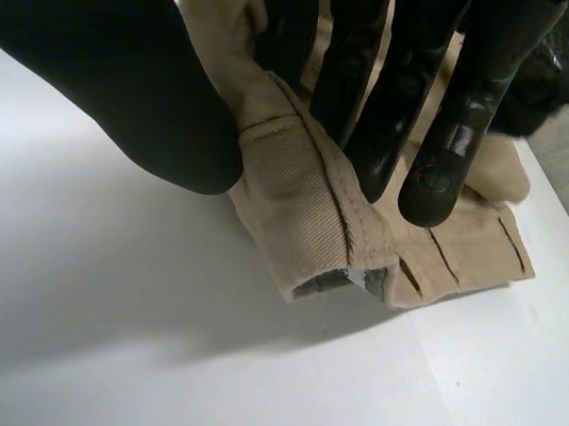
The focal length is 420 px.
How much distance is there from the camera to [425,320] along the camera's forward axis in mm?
413

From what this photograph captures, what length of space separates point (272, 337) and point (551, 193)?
0.56 meters

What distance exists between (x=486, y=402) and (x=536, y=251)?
24.1cm

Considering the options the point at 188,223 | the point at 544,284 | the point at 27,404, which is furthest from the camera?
the point at 544,284

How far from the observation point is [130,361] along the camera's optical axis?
0.925 feet

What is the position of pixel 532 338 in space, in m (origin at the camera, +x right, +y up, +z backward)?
(0.286, -0.145, -0.471)

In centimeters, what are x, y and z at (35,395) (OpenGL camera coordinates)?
(-14.8, -10.9, -25.1)

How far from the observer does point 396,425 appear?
0.35 metres

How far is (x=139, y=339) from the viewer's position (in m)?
0.29

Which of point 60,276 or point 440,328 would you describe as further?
point 440,328

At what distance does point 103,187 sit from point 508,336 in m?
0.44

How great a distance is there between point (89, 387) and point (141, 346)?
3.9cm

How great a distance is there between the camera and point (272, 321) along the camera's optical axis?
13.39 inches

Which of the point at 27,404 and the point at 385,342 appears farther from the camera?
the point at 385,342

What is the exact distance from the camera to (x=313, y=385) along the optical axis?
33.4cm

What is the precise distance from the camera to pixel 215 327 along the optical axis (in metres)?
0.32

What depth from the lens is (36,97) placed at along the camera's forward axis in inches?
12.74

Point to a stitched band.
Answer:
(328, 222)
